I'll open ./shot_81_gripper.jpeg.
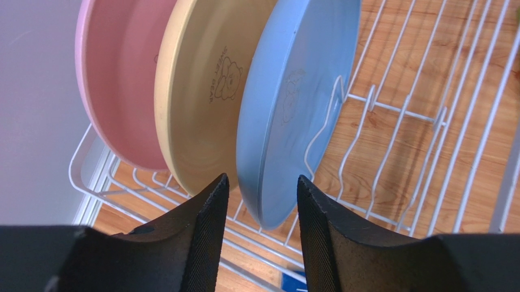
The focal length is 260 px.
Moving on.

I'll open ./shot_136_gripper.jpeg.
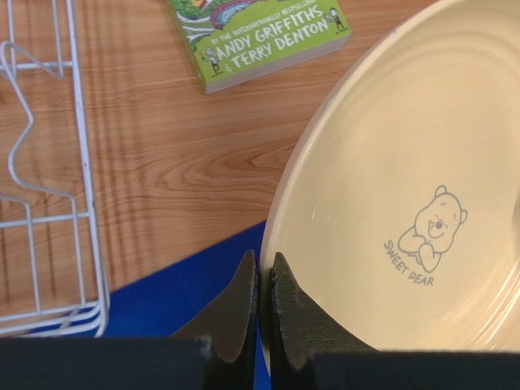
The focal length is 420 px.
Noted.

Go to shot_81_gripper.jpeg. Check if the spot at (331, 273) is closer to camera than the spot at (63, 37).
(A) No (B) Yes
B
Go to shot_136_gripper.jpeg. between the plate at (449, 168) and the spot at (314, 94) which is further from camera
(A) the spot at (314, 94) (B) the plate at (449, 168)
A
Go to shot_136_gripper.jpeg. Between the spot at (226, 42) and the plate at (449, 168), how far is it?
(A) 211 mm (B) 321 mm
A
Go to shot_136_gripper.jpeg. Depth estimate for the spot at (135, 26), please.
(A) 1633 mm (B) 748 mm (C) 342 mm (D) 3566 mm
C
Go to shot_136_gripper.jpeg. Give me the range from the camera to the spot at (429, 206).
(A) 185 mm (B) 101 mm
A
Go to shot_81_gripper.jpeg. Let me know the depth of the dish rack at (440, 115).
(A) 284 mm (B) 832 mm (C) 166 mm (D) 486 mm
A
